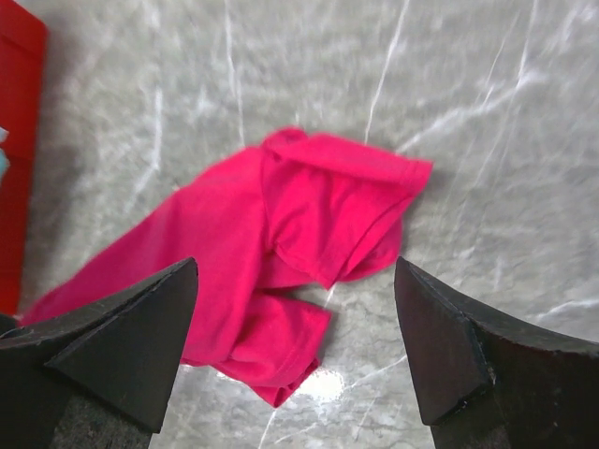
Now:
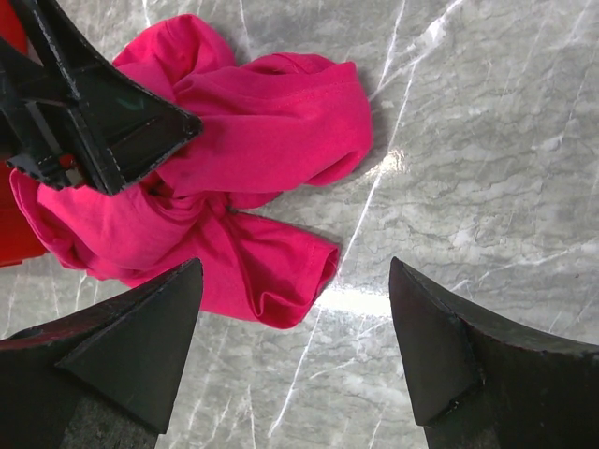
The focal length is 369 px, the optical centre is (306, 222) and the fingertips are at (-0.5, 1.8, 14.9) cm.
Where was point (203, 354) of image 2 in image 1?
[172, 421]
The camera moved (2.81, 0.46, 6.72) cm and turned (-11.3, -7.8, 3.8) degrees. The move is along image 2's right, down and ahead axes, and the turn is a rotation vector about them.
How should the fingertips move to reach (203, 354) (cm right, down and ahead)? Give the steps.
Same point in image 1: (172, 421)
Lens distortion: small
Corrected for the turn = (172, 421) rotated by (11.3, 7.8, -3.8) degrees = (244, 336)
Disparity in x = 244 − 203 = 41 px
Pixels from centre = 244 − 306 = -62 px
Depth = (focal length × move right − pixels from centre × move ahead) ÷ disparity = (369 × 2.81 − (-62) × 6.72) ÷ 41 = (1036.89 − (-416.64)) ÷ 41 = 1453.53 ÷ 41 = 35.5 cm
Right of the camera ≈ -10.0 cm
Down from the camera ≈ 12.9 cm
From the fingertips = (right, down, depth) − fingertips = (-10.0, 12.9, 35.5) − (-0.5, 1.8, 14.9) = (-9.5, 11.1, 20.6) cm
If I closed now, would that point be between the fingertips? no
